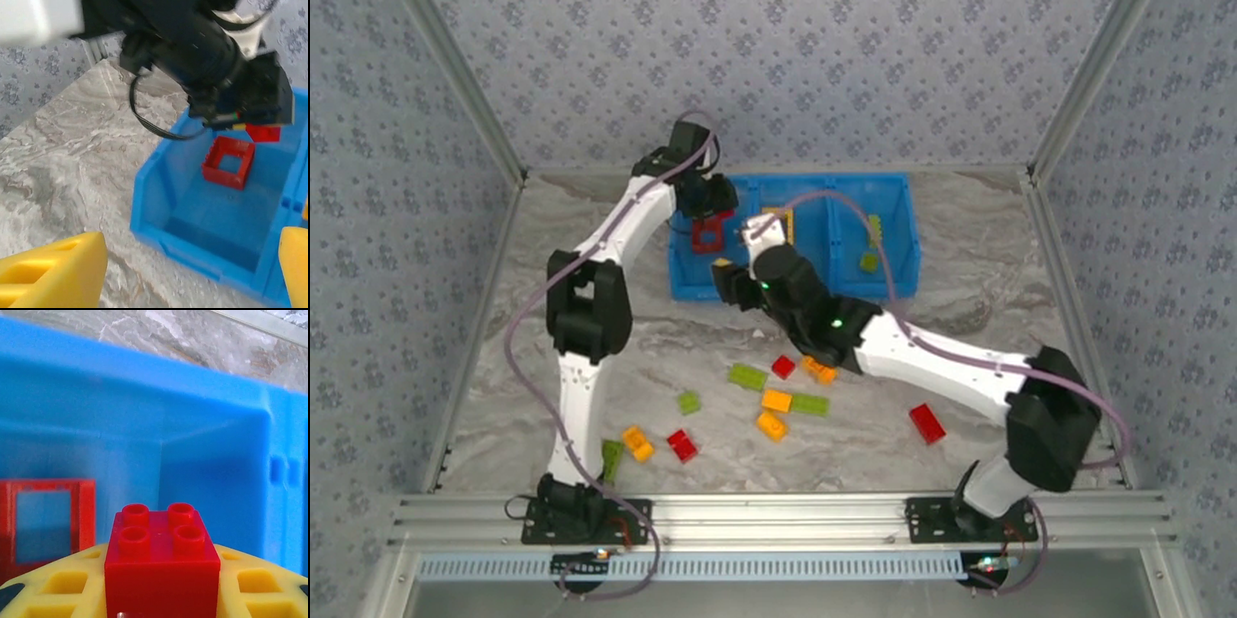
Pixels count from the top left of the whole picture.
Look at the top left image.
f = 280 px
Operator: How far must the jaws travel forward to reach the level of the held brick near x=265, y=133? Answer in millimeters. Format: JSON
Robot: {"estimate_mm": 208}
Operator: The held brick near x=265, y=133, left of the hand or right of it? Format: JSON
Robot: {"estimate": "right"}
